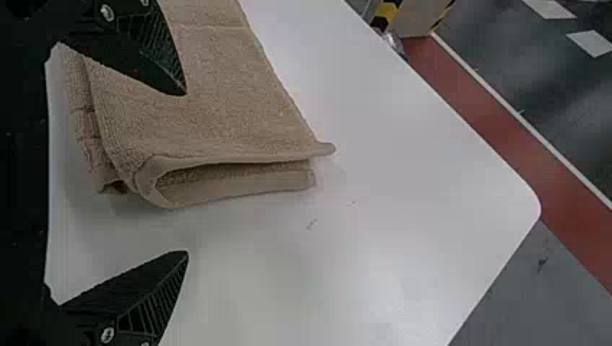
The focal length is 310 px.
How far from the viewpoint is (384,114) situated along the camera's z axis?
392 mm

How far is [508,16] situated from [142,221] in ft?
17.95

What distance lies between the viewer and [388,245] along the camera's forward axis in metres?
0.28

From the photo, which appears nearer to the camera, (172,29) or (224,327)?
(224,327)

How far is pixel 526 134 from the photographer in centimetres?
239.4

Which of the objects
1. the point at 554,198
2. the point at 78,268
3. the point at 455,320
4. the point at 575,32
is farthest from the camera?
the point at 575,32

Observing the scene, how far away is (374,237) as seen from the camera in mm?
280

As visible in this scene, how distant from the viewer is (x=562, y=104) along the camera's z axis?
3.08 meters

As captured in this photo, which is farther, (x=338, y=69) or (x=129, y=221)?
(x=338, y=69)

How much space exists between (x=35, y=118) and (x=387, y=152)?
1.014 ft

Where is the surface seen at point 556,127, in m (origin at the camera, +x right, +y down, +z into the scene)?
(2.132, -0.383, 2.693)

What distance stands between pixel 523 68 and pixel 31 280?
4090 mm

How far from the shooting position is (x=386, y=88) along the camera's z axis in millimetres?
426

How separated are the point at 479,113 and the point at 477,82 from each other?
0.47m

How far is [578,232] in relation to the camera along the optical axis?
1.88m

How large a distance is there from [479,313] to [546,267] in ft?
1.98

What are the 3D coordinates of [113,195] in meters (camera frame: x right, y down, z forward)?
(-0.137, 0.016, 0.216)

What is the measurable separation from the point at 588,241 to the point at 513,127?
921 millimetres

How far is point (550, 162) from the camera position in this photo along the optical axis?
227.7cm

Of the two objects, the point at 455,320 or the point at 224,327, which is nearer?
the point at 224,327

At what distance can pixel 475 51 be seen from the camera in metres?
3.04

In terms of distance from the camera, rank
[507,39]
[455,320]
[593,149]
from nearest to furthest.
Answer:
[455,320], [593,149], [507,39]

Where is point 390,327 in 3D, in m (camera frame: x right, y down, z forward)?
(0.061, 0.119, 0.236)
